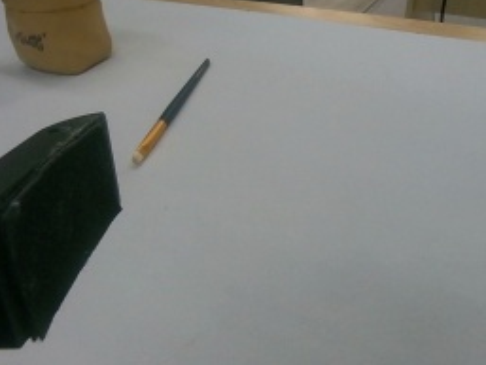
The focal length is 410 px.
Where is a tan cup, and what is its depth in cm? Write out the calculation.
Position in the image: (61, 38)
Endpoints: (11, 33), (100, 8)
Size in the image = √((100 − 11)² + (33 − 8)²) = 92 px
Actual size ≈ 7.8 cm
Depth = focal length × actual size / size in the image = 410 × 7.8 / 92 = 34.8 cm
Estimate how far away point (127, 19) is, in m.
0.489
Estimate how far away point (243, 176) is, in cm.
24.5
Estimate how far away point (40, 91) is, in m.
0.344
